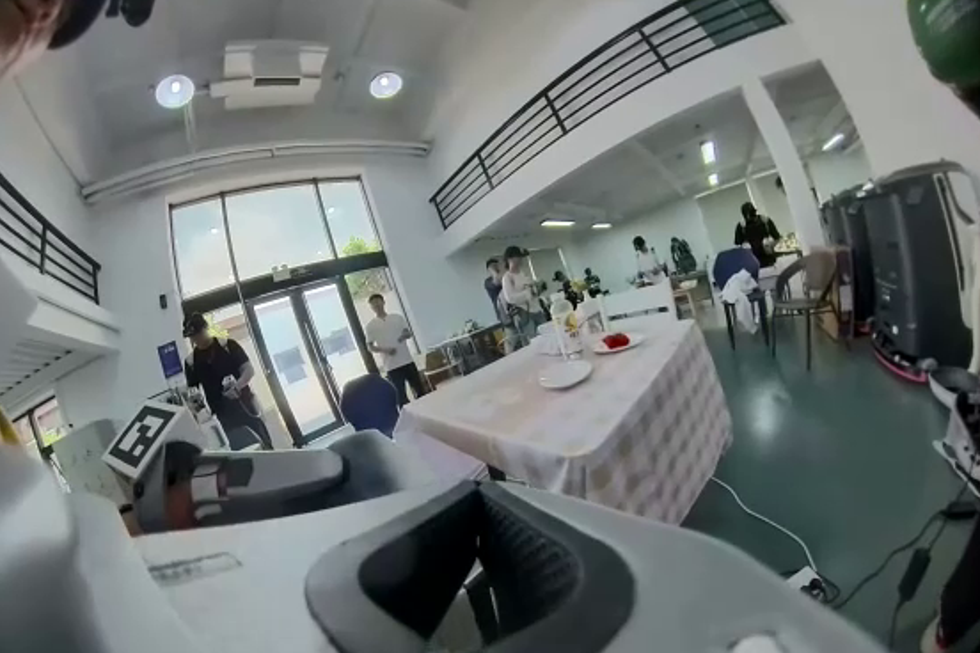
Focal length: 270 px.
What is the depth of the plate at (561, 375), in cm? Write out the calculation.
True size ≈ 12.6 cm
Opposite edges: (538, 381), (591, 368)
Size in the image = √((591 - 538)² + (381 - 368)²) = 55 px
Depth = focal length · true size / size in the image = 270 · 12.6 / 55 = 61.9 cm
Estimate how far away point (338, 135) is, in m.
3.558
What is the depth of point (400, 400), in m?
2.880
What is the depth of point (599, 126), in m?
2.493
